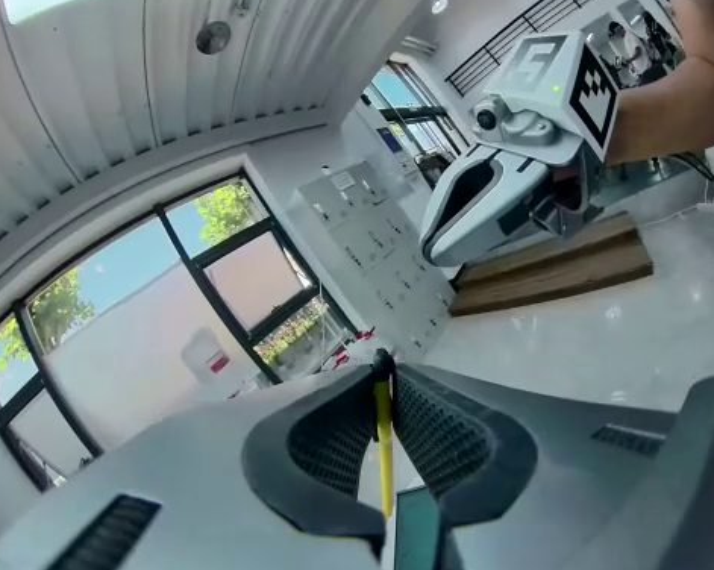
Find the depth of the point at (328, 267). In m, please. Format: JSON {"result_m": 2.125}
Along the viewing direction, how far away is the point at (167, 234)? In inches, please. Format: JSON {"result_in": 69.0}
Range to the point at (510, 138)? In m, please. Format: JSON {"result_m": 0.127}
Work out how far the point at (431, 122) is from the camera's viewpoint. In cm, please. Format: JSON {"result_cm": 450.0}
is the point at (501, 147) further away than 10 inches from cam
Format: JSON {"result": false}
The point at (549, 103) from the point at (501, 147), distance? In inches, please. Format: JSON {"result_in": 2.1}
